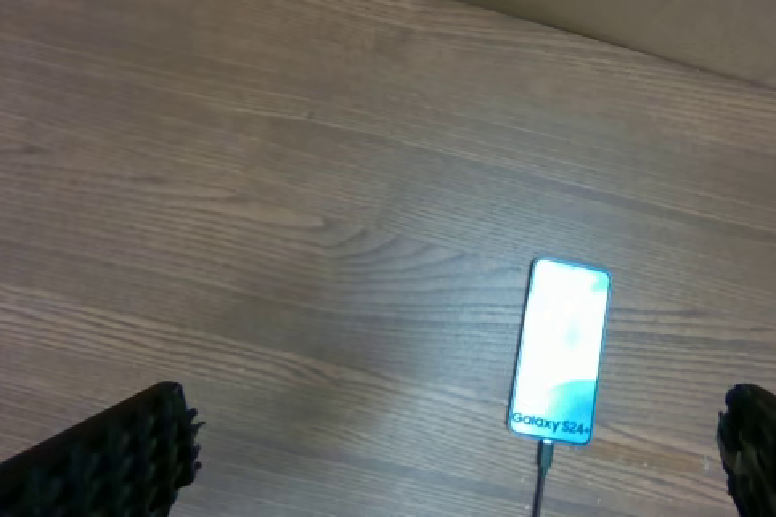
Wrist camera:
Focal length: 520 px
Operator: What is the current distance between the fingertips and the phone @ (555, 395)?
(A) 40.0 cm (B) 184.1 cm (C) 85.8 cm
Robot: A
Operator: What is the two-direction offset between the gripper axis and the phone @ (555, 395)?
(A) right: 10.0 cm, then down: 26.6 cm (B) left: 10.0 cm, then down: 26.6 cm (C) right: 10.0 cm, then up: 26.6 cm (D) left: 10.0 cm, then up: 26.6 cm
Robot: A
